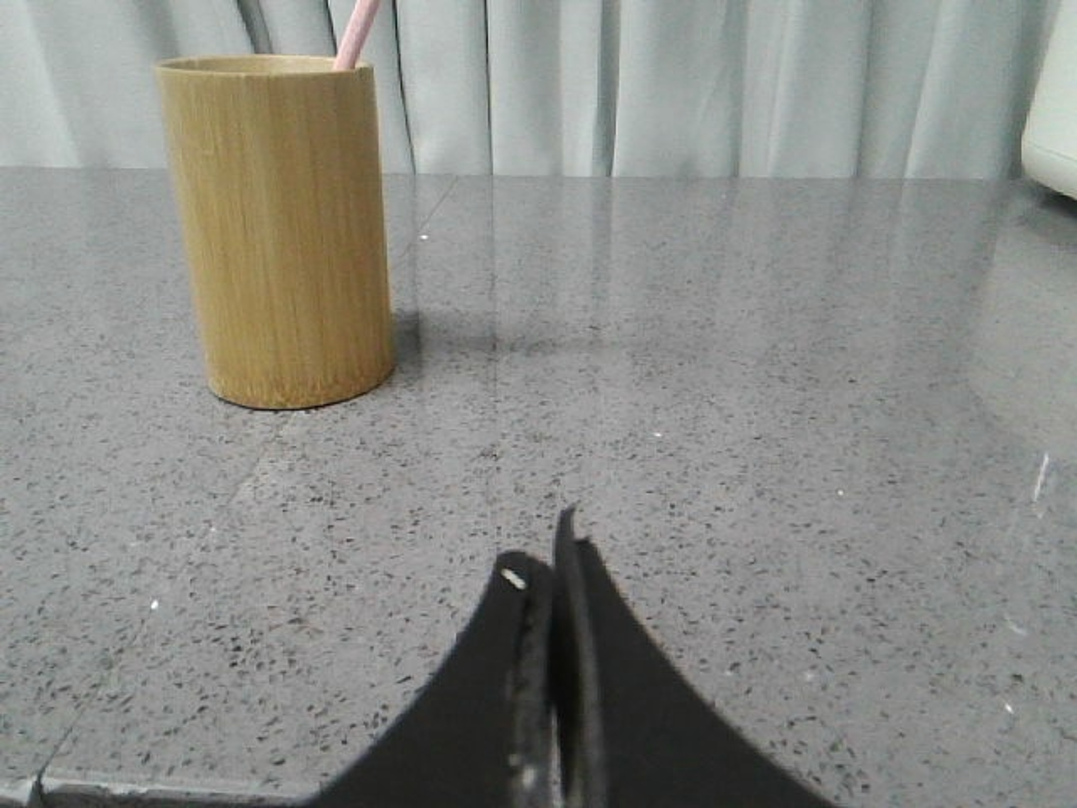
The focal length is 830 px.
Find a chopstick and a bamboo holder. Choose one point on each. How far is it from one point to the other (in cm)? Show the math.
Chopstick: pixel (357, 29), depth ≈ 30.5 cm
Bamboo holder: pixel (278, 233), depth ≈ 31.1 cm
Offset in the image plane ≈ 7.9 cm
Depth offset = 31.1 − 30.5 = 0.6 cm
Total distance = √(offset in the image plane² + depth offset²) = √(7.9² + 0.6²) = 7.9 cm
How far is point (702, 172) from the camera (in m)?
0.746
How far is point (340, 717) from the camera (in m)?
0.201
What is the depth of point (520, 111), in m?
0.731
